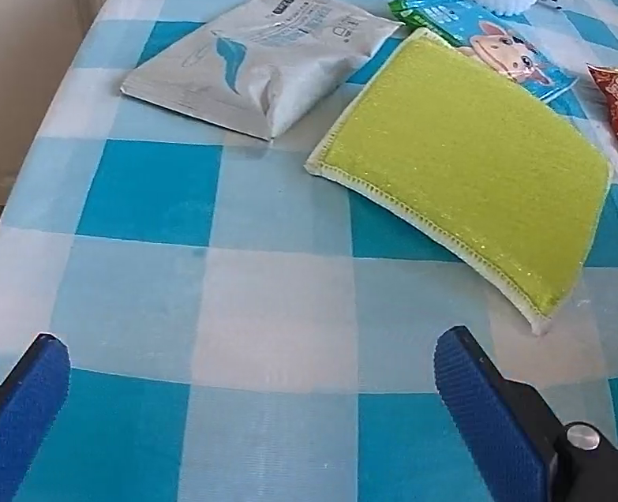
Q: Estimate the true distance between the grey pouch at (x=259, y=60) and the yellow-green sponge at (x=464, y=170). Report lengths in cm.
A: 10.8 cm
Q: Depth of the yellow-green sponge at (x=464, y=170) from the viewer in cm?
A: 19.5 cm
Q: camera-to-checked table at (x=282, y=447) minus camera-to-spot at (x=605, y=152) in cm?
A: -10.6 cm
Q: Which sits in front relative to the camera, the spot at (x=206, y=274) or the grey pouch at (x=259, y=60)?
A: The spot at (x=206, y=274)
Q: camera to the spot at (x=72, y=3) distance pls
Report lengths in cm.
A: 44.5 cm
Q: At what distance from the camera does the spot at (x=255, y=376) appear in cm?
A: 16.1 cm
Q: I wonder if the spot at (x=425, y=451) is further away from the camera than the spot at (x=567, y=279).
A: No
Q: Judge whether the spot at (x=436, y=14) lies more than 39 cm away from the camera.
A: No
